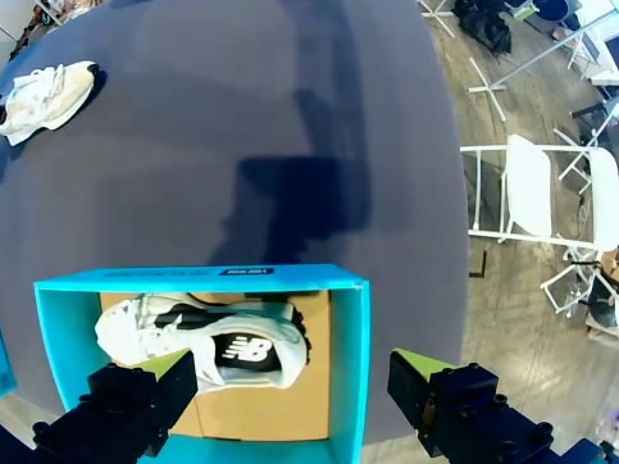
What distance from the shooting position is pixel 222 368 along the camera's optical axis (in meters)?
0.269

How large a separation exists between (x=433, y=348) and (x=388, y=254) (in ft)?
0.595

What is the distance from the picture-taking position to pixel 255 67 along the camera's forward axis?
36.3 centimetres

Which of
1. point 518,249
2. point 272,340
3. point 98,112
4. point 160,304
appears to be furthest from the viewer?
point 518,249

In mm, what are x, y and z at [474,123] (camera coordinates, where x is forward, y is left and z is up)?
(1285, -971, 648)

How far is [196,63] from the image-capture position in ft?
1.156

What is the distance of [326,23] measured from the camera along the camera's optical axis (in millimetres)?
380

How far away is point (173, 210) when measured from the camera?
0.343 m

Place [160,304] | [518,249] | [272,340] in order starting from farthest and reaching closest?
1. [518,249]
2. [160,304]
3. [272,340]

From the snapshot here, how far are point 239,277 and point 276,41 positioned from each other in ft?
1.254

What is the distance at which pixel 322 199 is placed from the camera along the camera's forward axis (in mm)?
369

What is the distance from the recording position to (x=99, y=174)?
1.080 feet

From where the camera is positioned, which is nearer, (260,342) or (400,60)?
(260,342)

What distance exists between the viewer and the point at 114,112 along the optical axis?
0.334 meters

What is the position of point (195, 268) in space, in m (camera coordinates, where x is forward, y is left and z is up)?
(0.327, 0.148, -0.046)

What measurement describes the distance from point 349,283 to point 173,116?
346 mm

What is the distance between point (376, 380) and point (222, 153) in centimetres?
41.0

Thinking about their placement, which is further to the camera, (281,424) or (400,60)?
(400,60)

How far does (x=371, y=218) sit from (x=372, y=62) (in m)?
0.271

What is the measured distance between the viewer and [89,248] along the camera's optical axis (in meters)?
0.323

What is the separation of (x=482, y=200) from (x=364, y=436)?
1.328m

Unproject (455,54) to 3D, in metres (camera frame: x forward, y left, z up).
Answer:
(1.301, -0.966, 1.175)

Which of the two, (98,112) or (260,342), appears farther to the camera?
(98,112)
